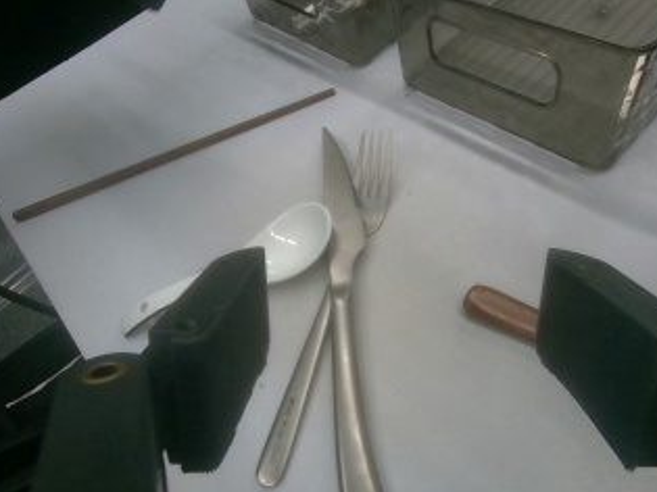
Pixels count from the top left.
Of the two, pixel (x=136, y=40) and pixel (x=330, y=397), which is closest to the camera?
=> In the comparison between pixel (x=136, y=40) and pixel (x=330, y=397), the closer to the camera is pixel (x=330, y=397).
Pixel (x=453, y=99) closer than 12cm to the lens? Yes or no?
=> no
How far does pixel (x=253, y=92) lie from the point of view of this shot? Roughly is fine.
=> Along the camera's viewing axis, pixel (x=253, y=92) is 36cm out.
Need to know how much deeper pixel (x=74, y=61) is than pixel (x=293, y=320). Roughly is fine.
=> The depth of pixel (x=74, y=61) exceeds that of pixel (x=293, y=320) by 22cm.
